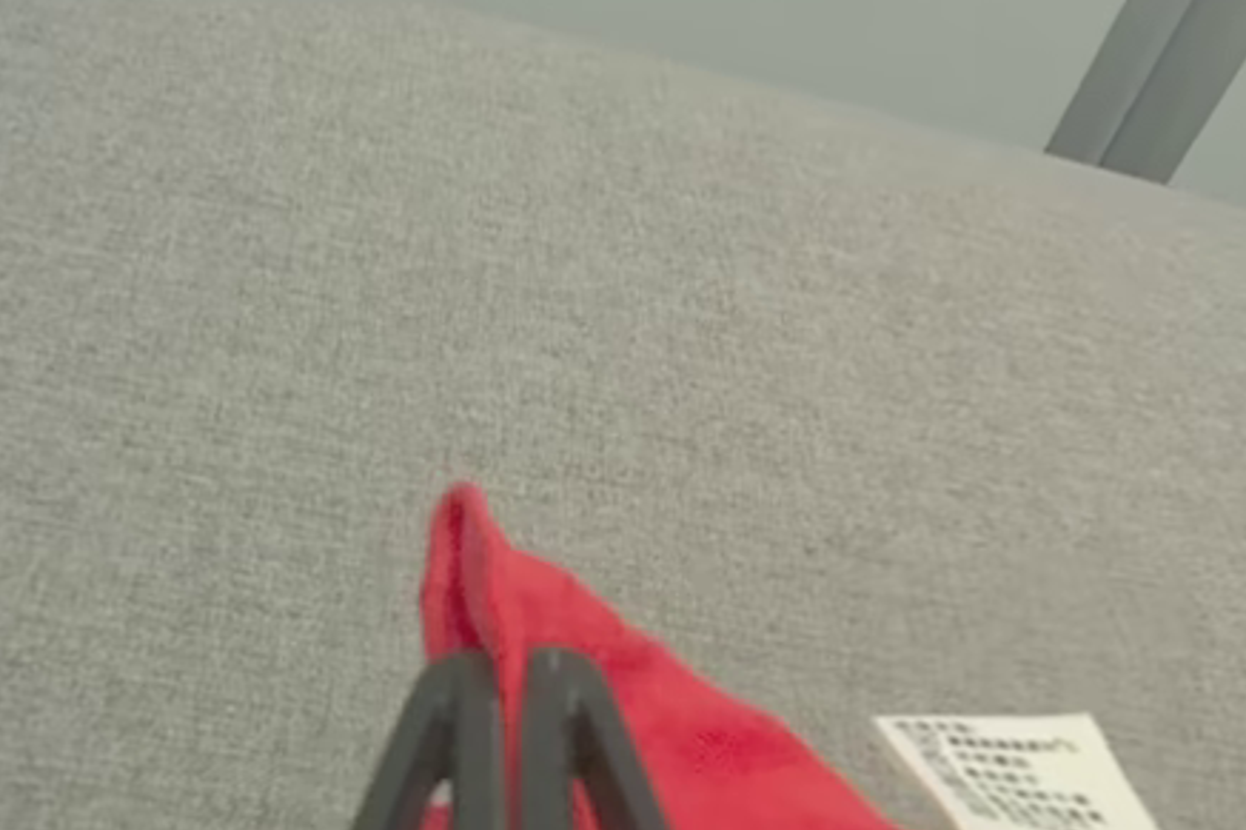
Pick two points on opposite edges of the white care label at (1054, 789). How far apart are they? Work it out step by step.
Physical size: about 4.2 cm
Endpoints: (872, 723), (1159, 827)
Size in pixels = sqrt((1159 - 872)^2 + (827 - 723)^2) = 305 px
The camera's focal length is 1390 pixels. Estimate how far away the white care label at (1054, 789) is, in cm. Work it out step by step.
Distance from the camera = focal length * physical size / size in pixels = 1390 * 4.2 / 305 = 19.1 cm
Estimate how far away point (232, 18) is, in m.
0.313
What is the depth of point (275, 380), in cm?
21.9
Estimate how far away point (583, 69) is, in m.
0.341
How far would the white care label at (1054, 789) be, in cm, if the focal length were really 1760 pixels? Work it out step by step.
Distance from the camera = focal length * physical size / size in pixels = 1760 * 4.2 / 305 = 24.2 cm
